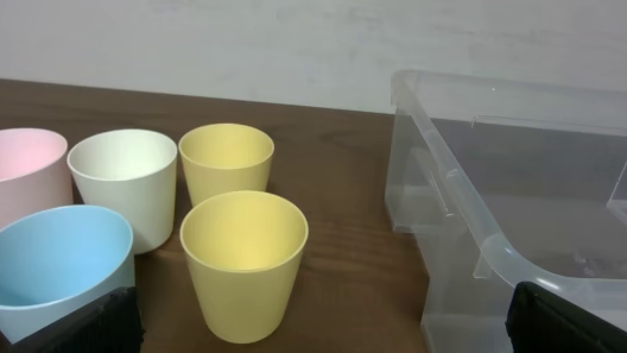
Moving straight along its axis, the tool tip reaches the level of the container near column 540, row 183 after 32.2 centimeters.
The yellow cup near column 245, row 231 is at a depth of 27.3 centimeters.
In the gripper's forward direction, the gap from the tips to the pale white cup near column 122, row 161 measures 22.3 centimeters.
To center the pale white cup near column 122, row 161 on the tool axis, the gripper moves 16.4 centimeters left and 6.5 centimeters down.
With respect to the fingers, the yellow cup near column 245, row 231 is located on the left.
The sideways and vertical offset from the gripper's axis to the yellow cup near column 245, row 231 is 5.1 centimeters left and 8.8 centimeters down.
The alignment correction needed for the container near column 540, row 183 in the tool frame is 26.0 centimeters right and 14.0 centimeters down.
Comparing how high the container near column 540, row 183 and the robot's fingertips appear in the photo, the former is higher.
